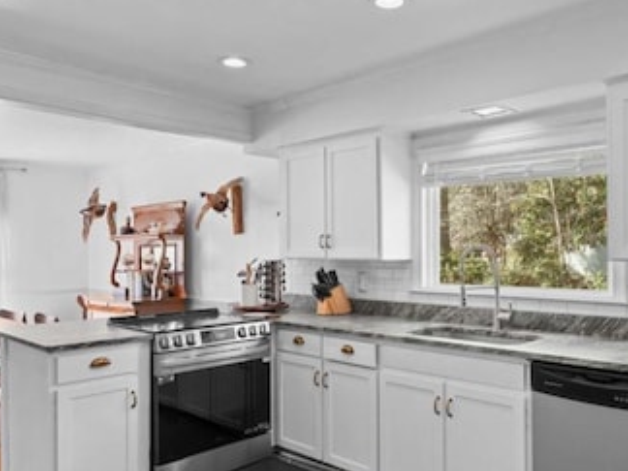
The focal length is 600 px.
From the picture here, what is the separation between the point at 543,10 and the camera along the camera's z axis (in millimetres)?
2632

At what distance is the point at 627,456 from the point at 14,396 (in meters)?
3.03

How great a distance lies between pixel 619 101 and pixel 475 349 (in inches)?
50.5

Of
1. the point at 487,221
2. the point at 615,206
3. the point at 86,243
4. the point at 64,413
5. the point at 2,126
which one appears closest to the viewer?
the point at 615,206

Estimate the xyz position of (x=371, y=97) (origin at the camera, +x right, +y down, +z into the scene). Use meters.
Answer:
(0.36, -0.83, 3.67)

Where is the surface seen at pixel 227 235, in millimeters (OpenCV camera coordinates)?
(-737, 11, 5469)

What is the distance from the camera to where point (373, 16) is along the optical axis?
281cm

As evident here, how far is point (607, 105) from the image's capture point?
2600 millimetres

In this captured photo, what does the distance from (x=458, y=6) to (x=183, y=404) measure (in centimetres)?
251

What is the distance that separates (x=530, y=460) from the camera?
2512 mm

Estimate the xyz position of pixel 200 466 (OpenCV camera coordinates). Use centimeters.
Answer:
(-63, 133, 349)

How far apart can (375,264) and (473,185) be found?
89cm

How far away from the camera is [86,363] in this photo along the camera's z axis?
3124mm

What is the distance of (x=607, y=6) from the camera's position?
2.53 metres

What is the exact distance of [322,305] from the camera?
4.12 meters

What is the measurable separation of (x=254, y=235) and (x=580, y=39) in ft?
10.3

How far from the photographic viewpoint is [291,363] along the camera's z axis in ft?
12.4

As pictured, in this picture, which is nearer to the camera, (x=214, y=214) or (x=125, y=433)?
(x=125, y=433)

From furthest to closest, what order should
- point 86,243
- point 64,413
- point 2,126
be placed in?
point 86,243, point 2,126, point 64,413

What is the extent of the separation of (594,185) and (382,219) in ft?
4.05

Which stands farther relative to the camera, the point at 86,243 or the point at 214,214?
the point at 86,243

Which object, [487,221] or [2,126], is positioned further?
[2,126]

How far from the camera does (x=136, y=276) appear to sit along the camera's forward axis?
21.1ft
